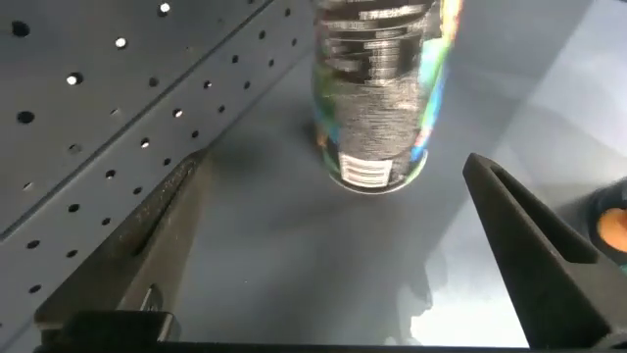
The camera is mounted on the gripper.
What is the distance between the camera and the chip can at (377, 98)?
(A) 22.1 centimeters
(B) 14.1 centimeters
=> B
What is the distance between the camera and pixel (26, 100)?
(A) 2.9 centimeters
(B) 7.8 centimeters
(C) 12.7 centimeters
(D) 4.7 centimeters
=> C
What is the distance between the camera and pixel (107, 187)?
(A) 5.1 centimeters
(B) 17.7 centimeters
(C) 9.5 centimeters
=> B
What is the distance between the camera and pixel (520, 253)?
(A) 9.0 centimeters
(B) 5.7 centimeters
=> A
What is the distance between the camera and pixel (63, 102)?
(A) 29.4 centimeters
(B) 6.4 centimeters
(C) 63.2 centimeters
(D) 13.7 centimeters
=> D
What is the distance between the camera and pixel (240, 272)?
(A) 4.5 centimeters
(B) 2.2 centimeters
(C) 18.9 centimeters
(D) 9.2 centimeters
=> C
